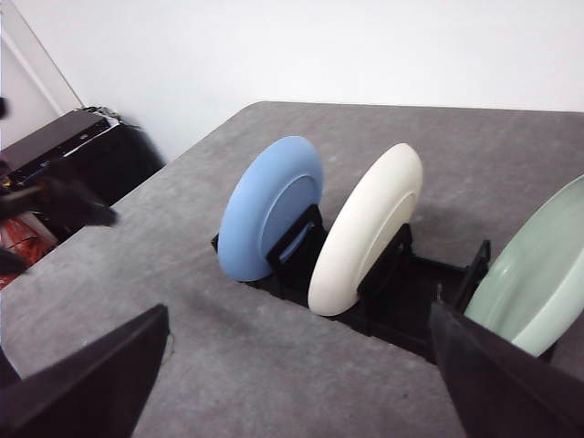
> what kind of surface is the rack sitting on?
it's on a flat, dull grey surface with a pale wall behind it.
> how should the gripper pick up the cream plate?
pinch it gently by the rim across its thin side and lift it straight up out of its slot.
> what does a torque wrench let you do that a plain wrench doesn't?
it lets you tighten a bolt to a specific torque so you don't over- or under-tighten it.
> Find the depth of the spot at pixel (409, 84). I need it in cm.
The spot at pixel (409, 84) is at a depth of 80.2 centimetres.
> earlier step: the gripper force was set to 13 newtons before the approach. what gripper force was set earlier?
it was set to 13 newtons.
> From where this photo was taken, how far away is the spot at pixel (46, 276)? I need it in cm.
Relative to the camera, the spot at pixel (46, 276) sits at a depth of 77.8 centimetres.
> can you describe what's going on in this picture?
three plates, one blue, one cream and one pale green, are standing upright in a black rack on a grey surface. dark, blurry gripper fingers show up near the bottom of the view. there's a pale wall behind and some black equipment off to the left.
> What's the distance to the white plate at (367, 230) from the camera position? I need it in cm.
The depth of the white plate at (367, 230) is 34.9 centimetres.
